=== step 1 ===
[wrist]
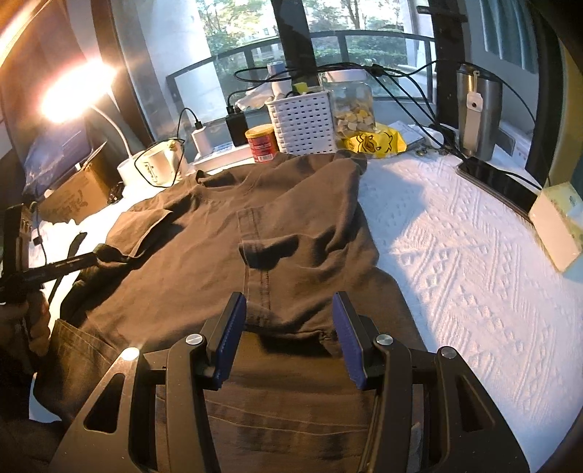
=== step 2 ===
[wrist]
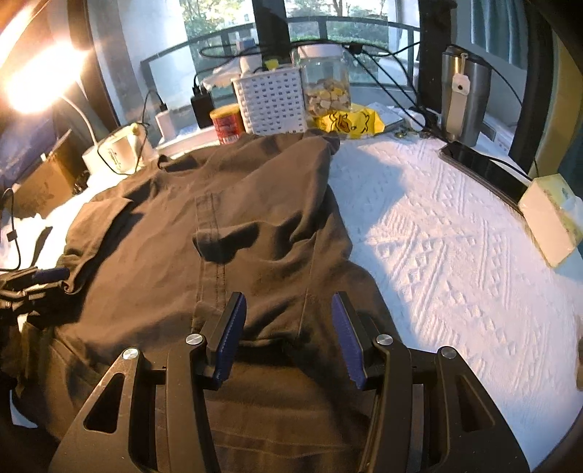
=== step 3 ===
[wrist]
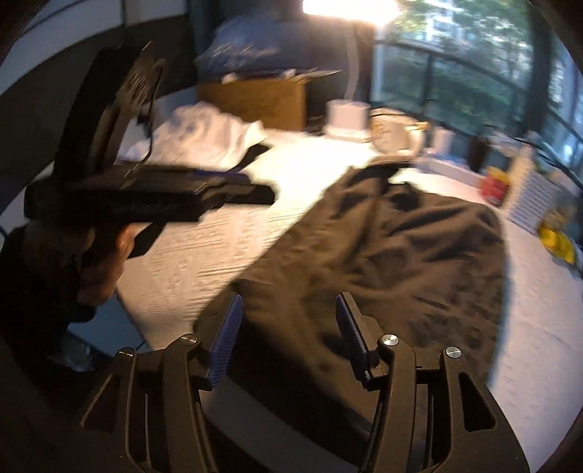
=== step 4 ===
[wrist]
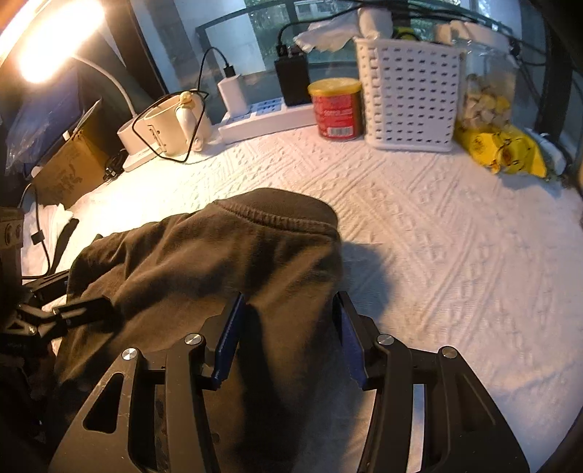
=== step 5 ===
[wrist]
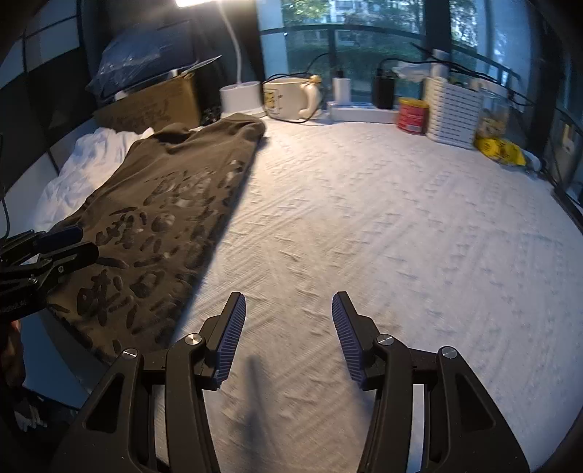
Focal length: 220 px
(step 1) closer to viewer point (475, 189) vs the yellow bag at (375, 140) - point (475, 189)
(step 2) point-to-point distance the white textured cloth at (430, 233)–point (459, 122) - 22.0 cm
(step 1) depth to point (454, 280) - 15.6 cm
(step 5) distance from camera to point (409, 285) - 14.4 cm
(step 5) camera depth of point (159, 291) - 14.1 cm
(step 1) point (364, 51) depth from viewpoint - 129.6 cm
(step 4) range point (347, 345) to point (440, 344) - 6.1 cm
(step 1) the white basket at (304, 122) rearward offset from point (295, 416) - 20.3 cm
